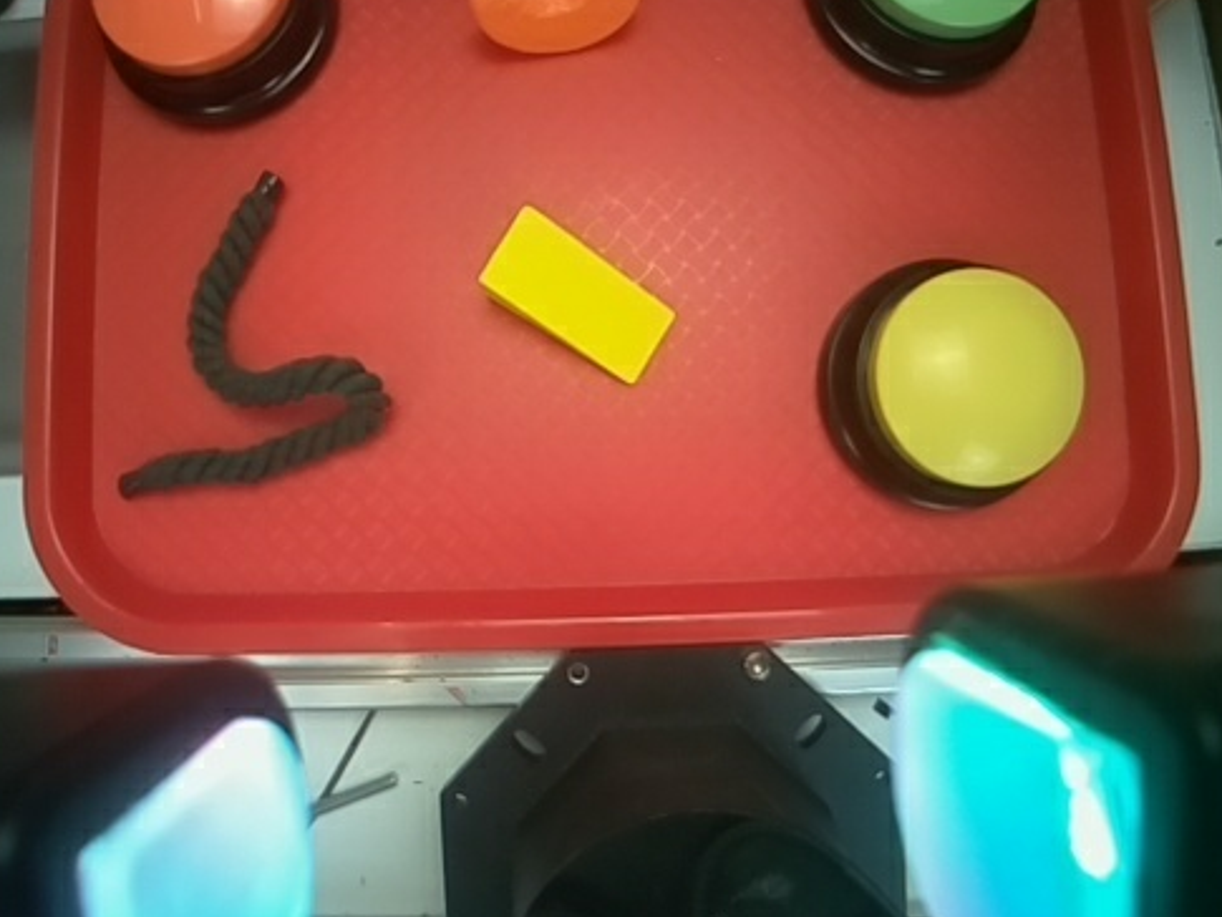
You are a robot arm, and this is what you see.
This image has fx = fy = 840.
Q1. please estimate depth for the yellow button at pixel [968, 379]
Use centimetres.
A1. 25.7 centimetres

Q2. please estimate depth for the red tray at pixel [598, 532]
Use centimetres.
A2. 28.8 centimetres

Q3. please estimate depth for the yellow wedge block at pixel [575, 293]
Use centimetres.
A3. 28.0 centimetres

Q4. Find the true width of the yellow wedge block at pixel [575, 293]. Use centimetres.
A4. 3.2 centimetres

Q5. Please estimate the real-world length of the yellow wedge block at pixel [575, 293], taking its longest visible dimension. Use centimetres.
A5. 6.3 centimetres

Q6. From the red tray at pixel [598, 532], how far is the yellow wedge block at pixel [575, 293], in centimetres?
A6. 8.2 centimetres

